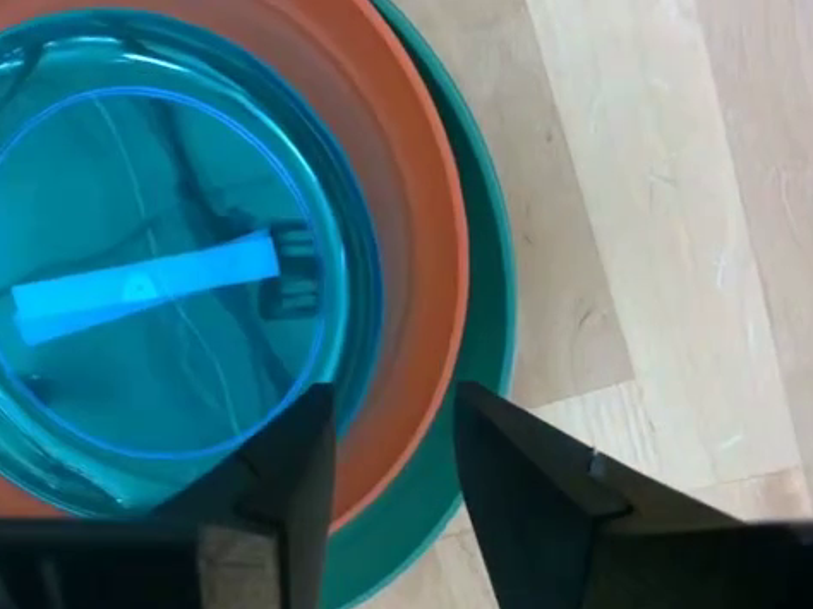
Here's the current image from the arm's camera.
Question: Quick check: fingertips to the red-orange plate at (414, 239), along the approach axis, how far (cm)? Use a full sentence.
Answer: The axial distance from the jaws to the red-orange plate at (414, 239) is 5.4 cm.

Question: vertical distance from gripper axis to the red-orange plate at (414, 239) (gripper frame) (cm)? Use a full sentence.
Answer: Aligning the fingers with the red-orange plate at (414, 239), as seen in the wrist camera, takes a vertical move of 2.0 cm up.

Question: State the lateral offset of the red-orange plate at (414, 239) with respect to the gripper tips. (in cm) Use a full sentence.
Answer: I need to move sideways to line up with the red-orange plate at (414, 239), and the move is 1.0 cm right.

